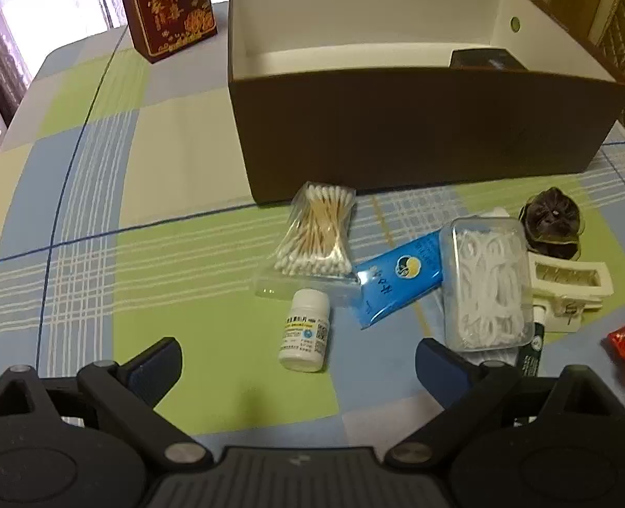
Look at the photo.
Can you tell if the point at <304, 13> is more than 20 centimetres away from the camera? Yes.
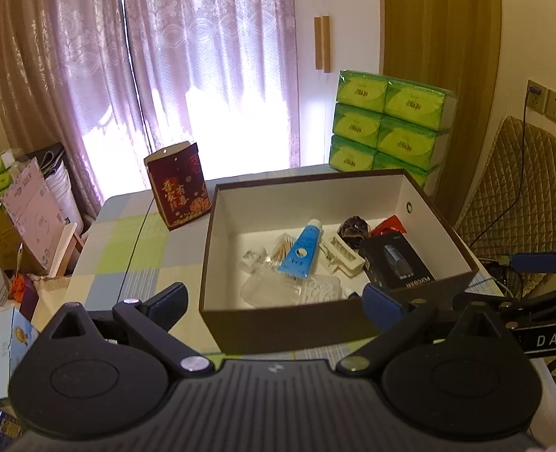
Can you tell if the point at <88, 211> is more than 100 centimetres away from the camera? Yes.
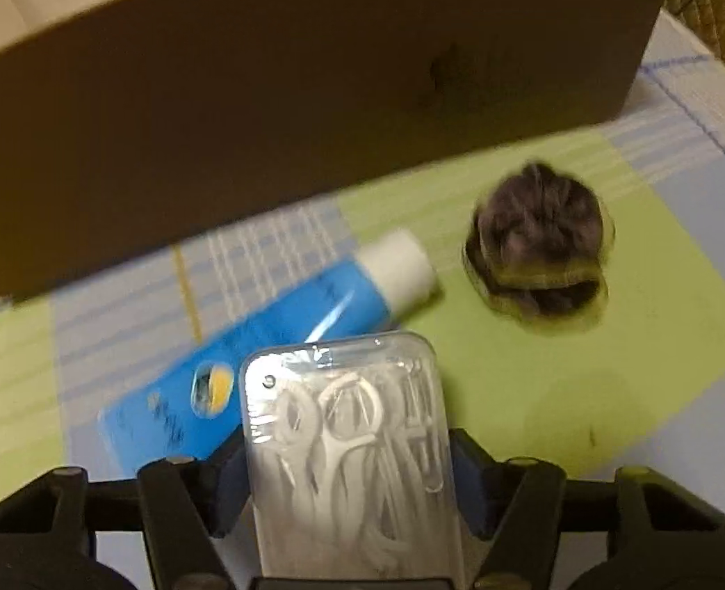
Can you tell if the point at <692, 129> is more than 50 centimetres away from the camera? No.
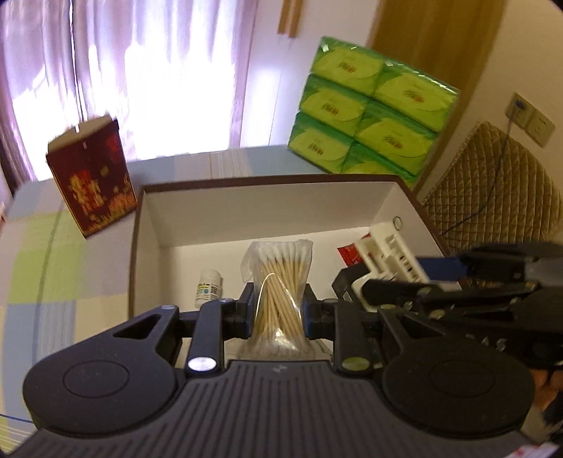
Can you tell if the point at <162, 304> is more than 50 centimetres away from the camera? No.
